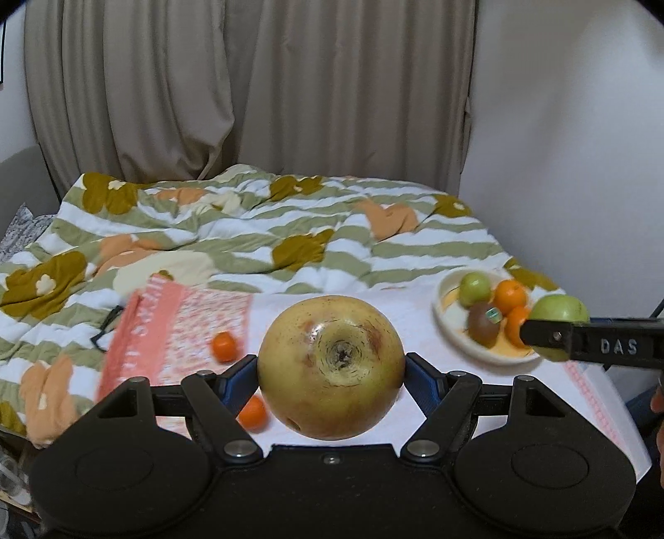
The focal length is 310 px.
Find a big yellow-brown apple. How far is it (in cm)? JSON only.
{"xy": [330, 356], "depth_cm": 11.7}
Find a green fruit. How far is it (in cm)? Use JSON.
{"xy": [476, 285], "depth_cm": 42.3}
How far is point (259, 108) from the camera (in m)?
1.16
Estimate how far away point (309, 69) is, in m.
1.09
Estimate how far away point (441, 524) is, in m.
0.04
